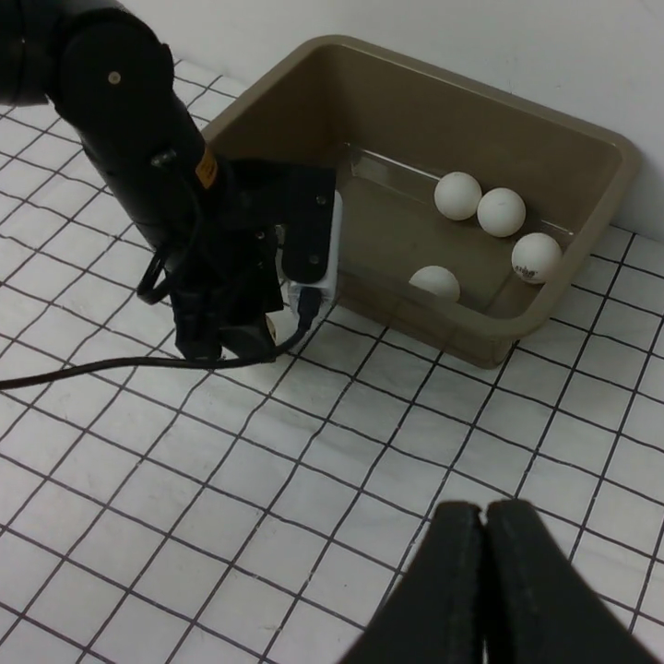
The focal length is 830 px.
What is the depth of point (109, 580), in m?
0.52
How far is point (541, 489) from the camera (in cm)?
57.0
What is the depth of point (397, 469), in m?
0.57
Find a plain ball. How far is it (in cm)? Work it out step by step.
Location: (456, 192)
Endpoints: (458, 171), (458, 219)
Apparent size = 219 - 171 = 48 px
True size ≈ 4.0 cm
Depth = focal length * true size / apparent size = 830 * 4.0 / 48 = 69.2 cm
